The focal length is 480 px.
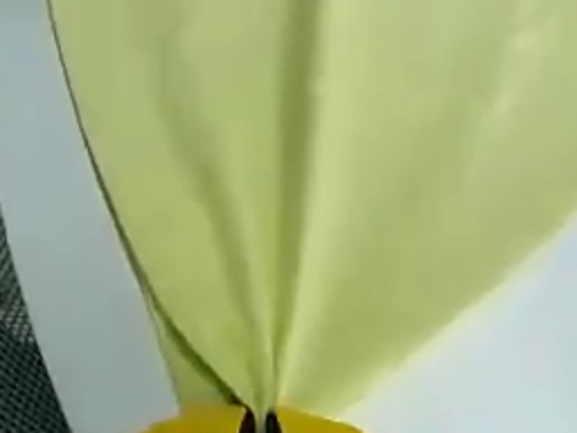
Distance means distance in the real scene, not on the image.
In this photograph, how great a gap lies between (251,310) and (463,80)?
0.11 m

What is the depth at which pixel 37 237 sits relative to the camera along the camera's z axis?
0.14m

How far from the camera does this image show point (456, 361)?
0.12m

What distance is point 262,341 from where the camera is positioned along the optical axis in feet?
0.41

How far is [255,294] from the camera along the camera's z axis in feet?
0.43

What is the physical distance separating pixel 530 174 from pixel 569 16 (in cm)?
8.6

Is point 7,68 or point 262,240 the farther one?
point 7,68

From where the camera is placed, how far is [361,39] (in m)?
0.16

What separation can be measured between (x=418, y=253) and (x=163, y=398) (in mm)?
83

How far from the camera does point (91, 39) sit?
17.4 cm

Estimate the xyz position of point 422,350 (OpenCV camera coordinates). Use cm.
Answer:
(3.7, 3.7, 12.5)

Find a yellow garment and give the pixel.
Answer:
(361, 59)

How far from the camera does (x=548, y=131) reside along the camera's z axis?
0.15m

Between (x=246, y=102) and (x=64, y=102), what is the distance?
7.2 centimetres

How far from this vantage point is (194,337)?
0.13m

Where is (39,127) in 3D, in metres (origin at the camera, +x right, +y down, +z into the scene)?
(-0.094, -0.033, 0.160)

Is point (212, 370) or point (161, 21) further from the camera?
point (161, 21)

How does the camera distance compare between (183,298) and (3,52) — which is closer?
(183,298)
